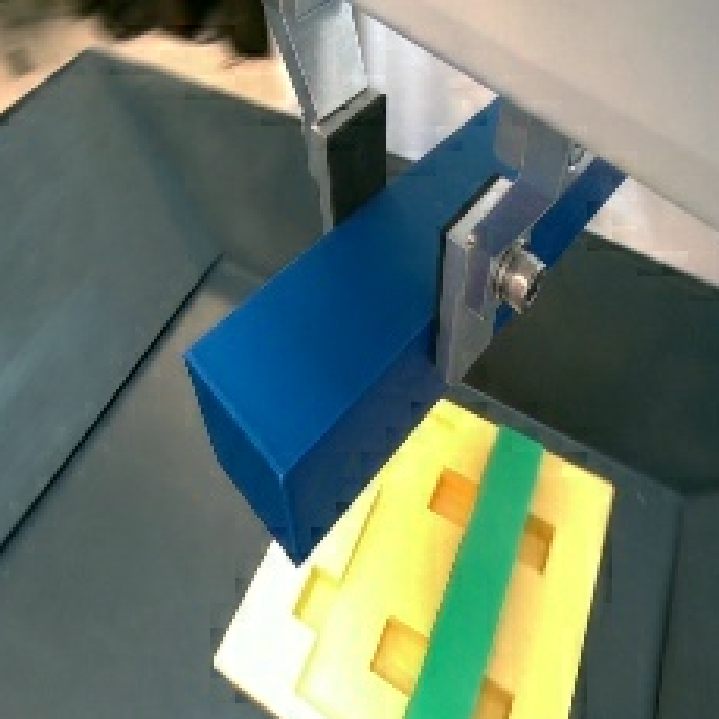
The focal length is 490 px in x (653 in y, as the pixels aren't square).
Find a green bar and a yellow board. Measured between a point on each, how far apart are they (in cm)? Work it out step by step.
Green bar: at (478, 598), depth ≈ 33.1 cm
Yellow board: at (312, 616), depth ≈ 36.9 cm
Gap in the image plane ≈ 12.0 cm
Depth gap = 36.9 − 33.1 = 3.8 cm
Distance = √(gap in the image plane² + depth gap²) = √(12.0² + 3.8²) = 12.6 cm
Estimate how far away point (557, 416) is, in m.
0.47
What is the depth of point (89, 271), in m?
0.50
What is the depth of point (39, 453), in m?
0.45
